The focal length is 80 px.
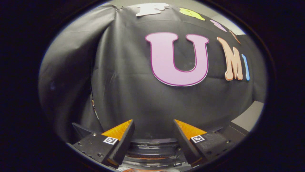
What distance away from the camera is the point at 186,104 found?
0.381 meters

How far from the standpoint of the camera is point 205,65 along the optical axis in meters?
0.327

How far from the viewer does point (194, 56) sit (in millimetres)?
329

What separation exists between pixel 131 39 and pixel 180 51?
28.3cm

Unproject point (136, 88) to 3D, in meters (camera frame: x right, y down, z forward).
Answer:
(-0.086, -0.002, 0.374)

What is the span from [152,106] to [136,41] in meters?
0.409

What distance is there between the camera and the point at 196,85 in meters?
0.361

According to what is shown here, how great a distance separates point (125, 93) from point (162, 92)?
7.28 inches

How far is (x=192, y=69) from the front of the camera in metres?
0.347

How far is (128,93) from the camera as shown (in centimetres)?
37.5

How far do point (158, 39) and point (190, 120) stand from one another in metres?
0.530

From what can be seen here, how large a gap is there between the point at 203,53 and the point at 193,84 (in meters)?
0.203

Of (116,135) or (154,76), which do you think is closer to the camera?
(116,135)

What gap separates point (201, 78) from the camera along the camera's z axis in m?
0.347

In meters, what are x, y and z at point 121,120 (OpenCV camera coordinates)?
(-0.195, 0.216, 0.399)

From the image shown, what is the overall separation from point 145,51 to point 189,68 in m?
0.236

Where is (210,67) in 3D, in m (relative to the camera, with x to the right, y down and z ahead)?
(0.305, -0.133, 0.336)

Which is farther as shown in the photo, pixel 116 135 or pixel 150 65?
pixel 150 65

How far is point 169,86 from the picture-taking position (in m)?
0.373

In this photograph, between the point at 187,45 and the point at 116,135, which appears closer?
the point at 116,135

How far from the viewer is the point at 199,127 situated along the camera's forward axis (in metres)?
0.373
